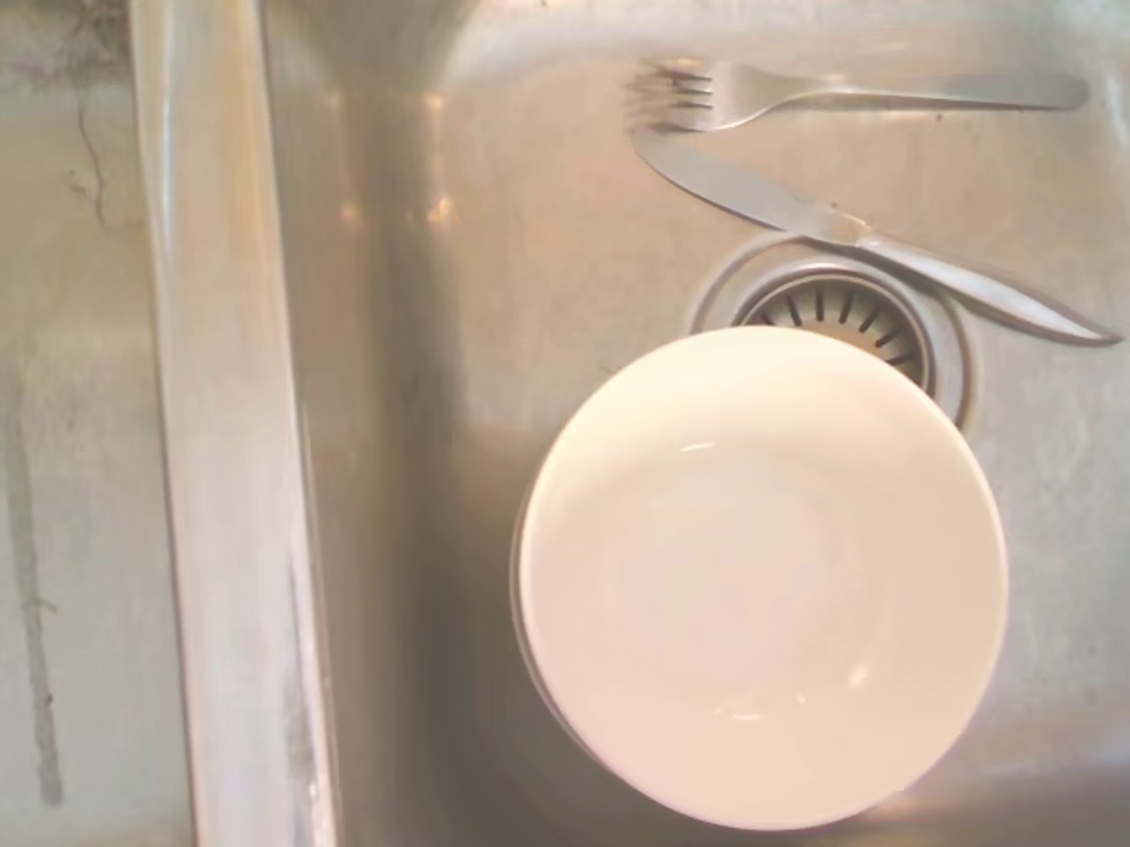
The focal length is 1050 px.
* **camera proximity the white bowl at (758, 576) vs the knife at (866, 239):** white bowl
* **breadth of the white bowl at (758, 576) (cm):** 15.8
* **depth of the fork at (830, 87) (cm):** 45.5
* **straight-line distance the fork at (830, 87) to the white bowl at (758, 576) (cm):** 22.0
